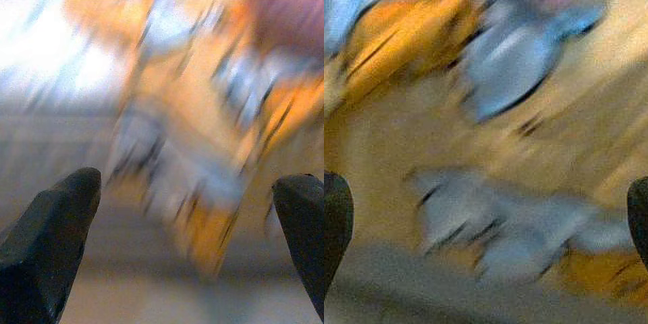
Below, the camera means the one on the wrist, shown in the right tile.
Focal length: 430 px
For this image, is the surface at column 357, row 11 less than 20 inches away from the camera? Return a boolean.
true

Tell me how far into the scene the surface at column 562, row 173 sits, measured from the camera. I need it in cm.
36.8 centimeters

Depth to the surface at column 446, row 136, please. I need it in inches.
14.5 inches

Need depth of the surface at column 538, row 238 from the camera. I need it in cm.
41.8 centimeters

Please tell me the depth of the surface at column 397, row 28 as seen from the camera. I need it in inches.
12.1 inches

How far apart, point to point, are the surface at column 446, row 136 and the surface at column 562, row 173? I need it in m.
0.102 meters

